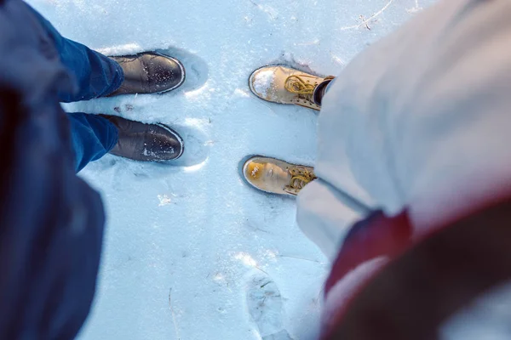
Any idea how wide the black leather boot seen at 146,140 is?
10cm

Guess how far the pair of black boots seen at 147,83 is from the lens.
150cm

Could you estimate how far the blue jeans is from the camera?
128cm

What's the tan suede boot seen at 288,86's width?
9cm

